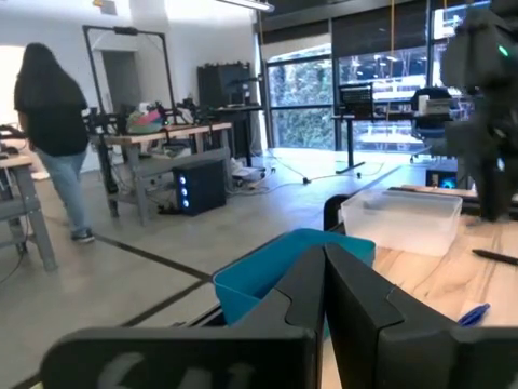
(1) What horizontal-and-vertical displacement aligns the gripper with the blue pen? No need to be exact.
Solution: Right by 19 cm, then down by 20 cm.
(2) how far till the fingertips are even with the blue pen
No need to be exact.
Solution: ~22 cm.
